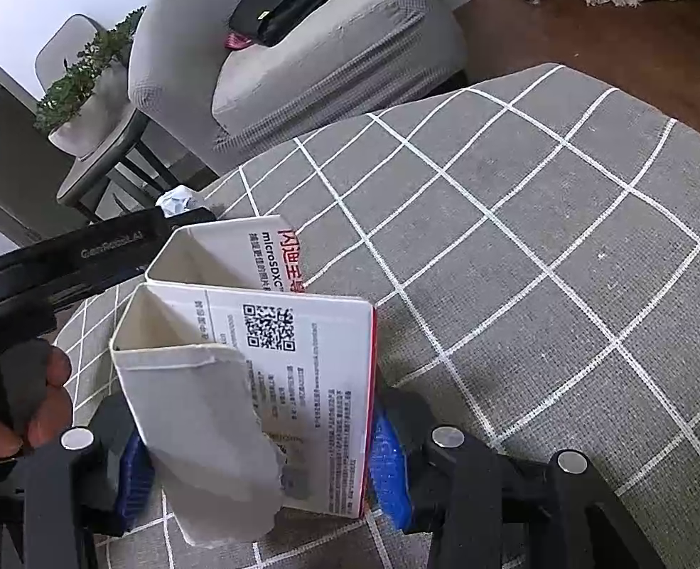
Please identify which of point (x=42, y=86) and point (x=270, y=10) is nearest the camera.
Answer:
Point (x=270, y=10) is nearer the lens.
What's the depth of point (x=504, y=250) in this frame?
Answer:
Roughly 136 millimeters from the viewpoint.
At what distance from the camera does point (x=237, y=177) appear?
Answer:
The depth is 267 millimeters.
